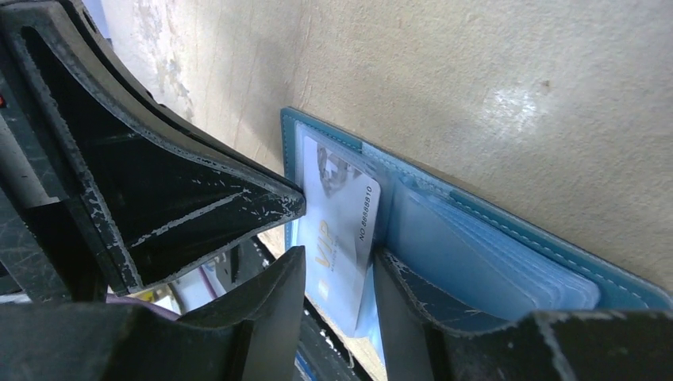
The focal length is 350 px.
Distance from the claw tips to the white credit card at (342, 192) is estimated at 2.8cm.
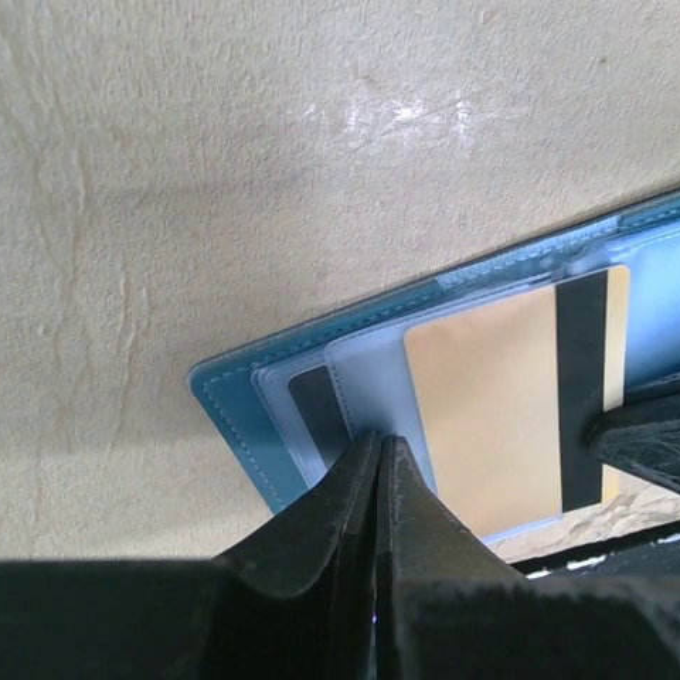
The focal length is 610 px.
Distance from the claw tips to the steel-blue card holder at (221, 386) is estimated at 4.1cm.
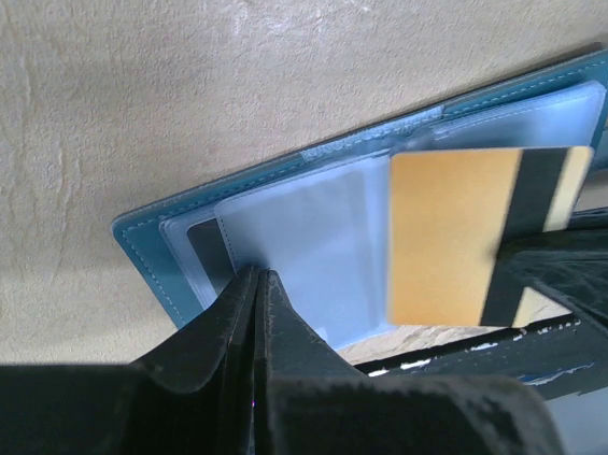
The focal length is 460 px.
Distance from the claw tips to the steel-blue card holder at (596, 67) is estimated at 12.2cm.
